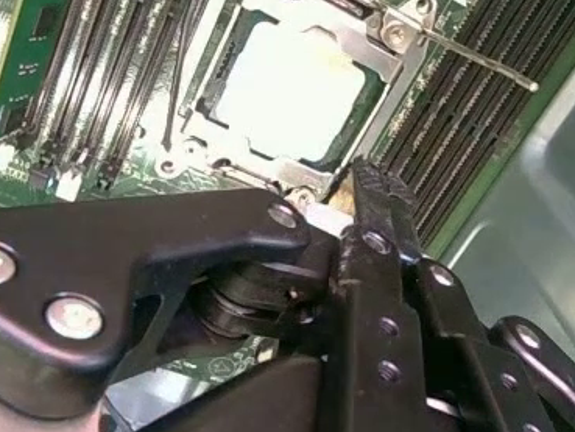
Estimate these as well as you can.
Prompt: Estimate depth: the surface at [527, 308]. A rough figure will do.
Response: The depth is 8 inches.

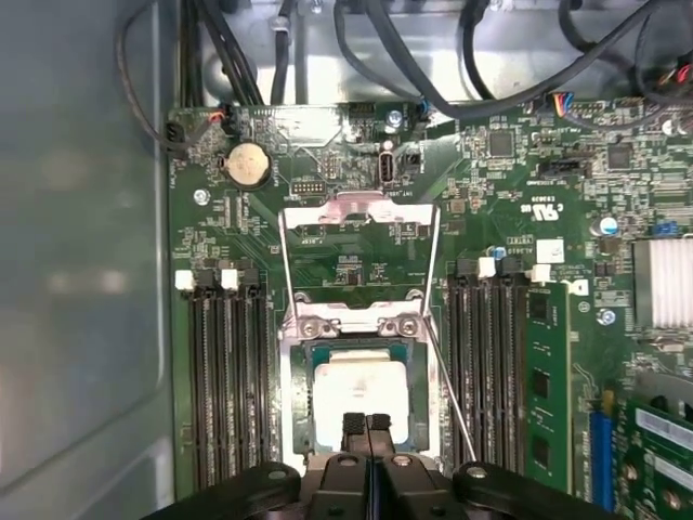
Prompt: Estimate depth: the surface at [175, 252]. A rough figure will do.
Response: The depth is 8 inches.

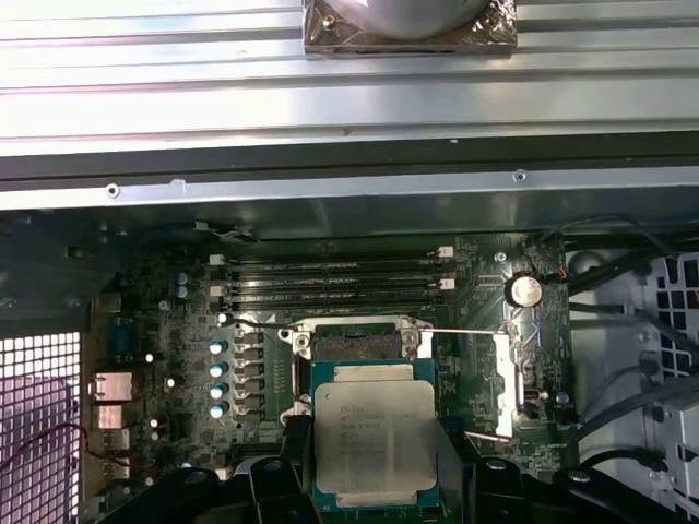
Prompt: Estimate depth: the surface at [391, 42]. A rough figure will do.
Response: The depth is 13 inches.

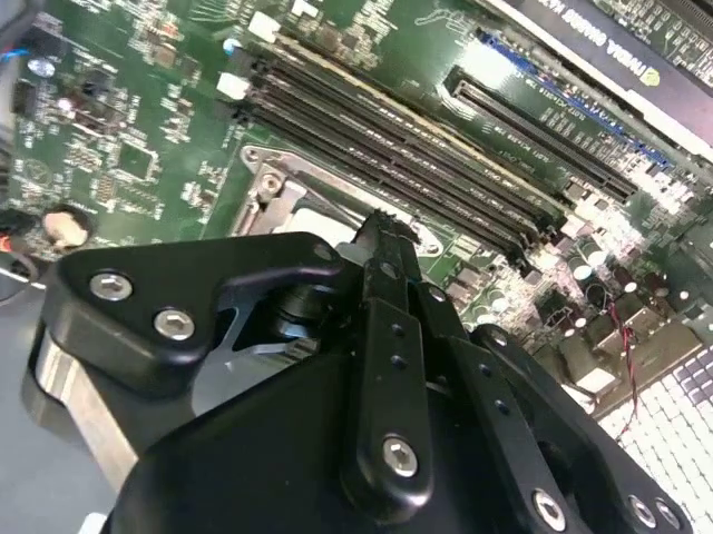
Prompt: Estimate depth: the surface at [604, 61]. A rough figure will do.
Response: The depth is 4 inches.

